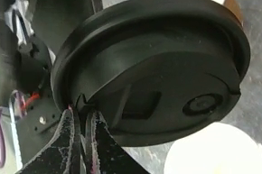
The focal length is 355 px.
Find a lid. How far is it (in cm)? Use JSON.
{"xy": [154, 70], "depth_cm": 13.2}
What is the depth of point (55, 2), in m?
0.173
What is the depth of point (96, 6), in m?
0.154
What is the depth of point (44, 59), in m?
0.610
